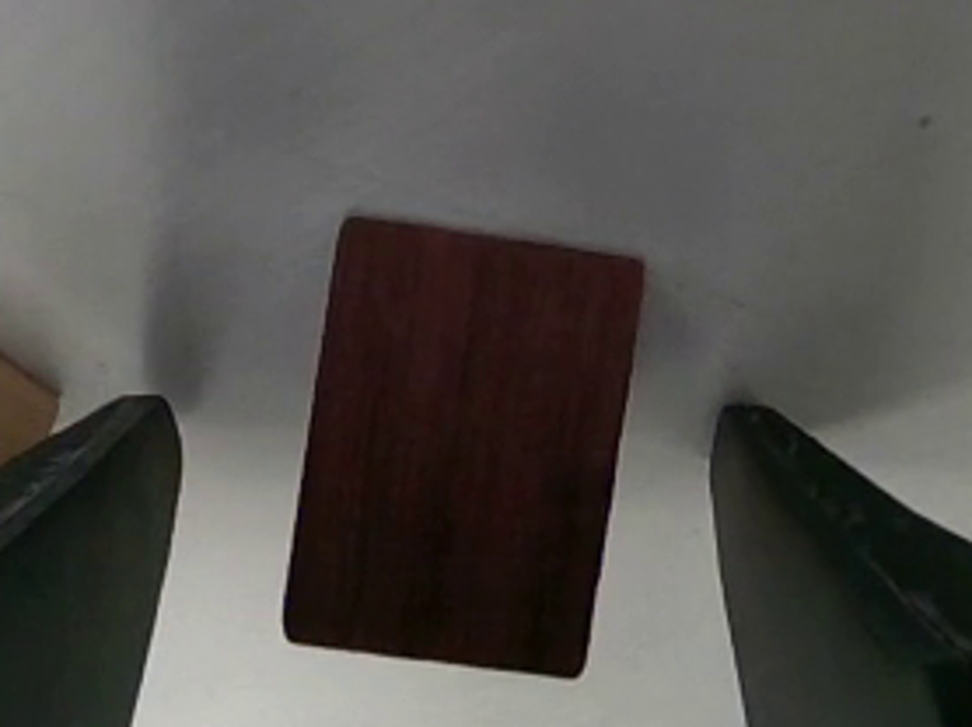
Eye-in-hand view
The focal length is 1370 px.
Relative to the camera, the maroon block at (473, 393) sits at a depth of 12.9cm.
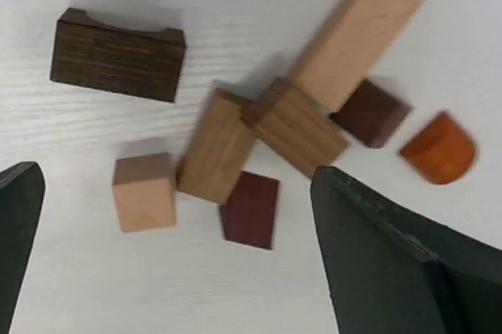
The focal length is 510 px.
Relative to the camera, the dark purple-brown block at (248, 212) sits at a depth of 28.8cm.
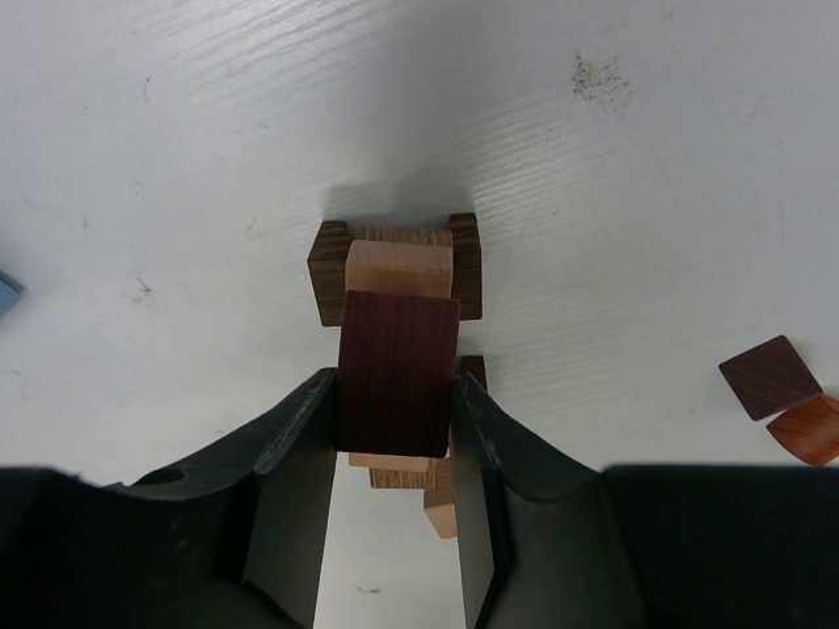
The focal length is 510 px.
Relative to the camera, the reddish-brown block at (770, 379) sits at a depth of 22.6cm.
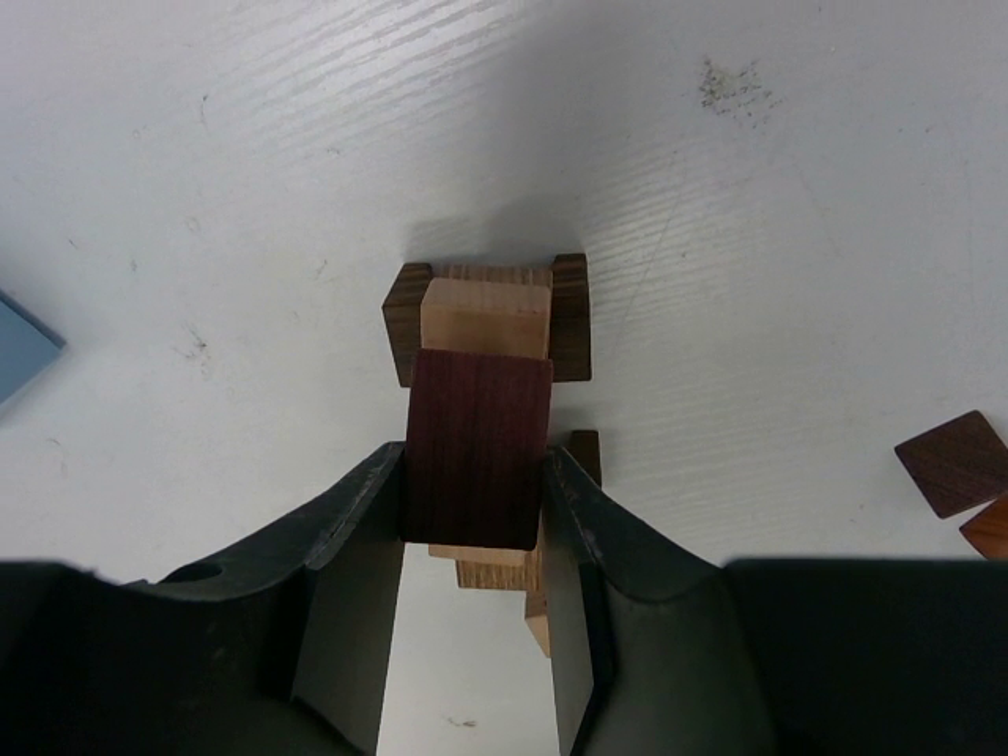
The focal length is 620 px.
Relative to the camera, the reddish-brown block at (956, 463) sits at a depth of 21.6cm.
